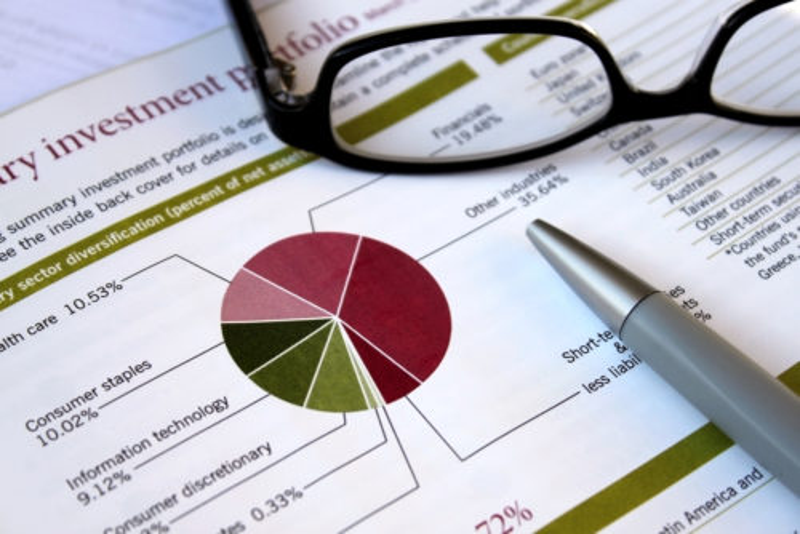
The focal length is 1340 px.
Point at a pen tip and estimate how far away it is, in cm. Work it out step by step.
Pixel: (589, 274)
Edge pixels: (528, 224), (632, 307)
Apparent size = sqrt((632 - 528)^2 + (307 - 224)^2) = 133 px
Real size: about 2.2 cm
Depth = focal length * real size / apparent size = 1340 * 2.2 / 133 = 22.2 cm
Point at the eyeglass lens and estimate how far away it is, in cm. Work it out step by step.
Pixel: (466, 96)
Edge pixels: (332, 109), (607, 83)
Apparent size = sqrt((607 - 332)^2 + (109 - 83)^2) = 276 px
Real size: about 5.3 cm
Depth = focal length * real size / apparent size = 1340 * 5.3 / 276 = 25.7 cm
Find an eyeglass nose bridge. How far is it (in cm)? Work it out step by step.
Pixel: (661, 101)
Edge pixels: (612, 107), (709, 96)
Apparent size = sqrt((709 - 612)^2 + (107 - 96)^2) = 98 px
Real size: about 1.8 cm
Depth = focal length * real size / apparent size = 1340 * 1.8 / 98 = 24.6 cm
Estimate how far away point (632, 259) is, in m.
0.236
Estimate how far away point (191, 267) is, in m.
0.233
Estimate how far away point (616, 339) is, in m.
0.226
